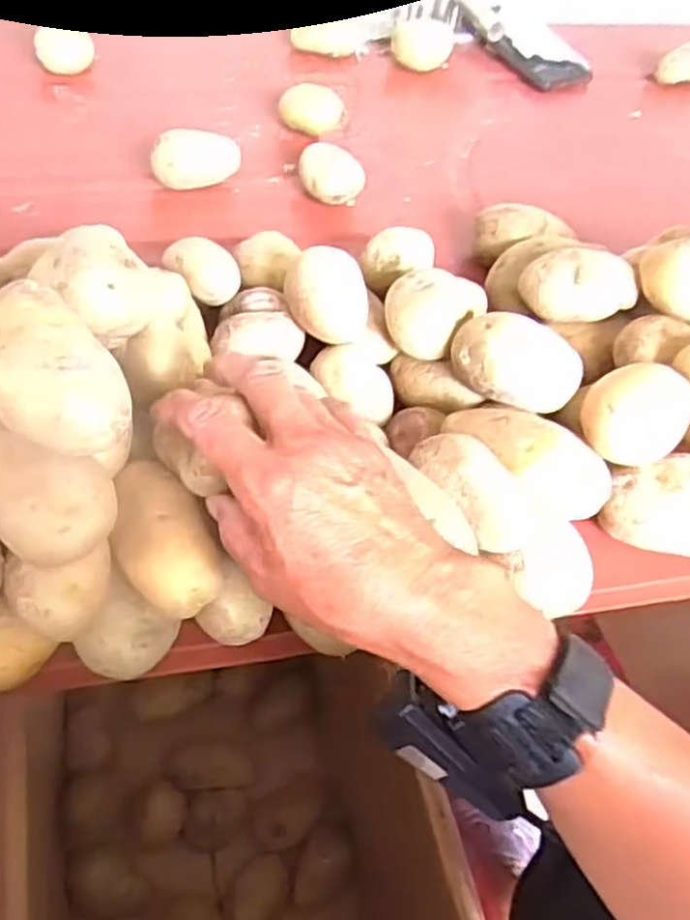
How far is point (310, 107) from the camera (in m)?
0.706
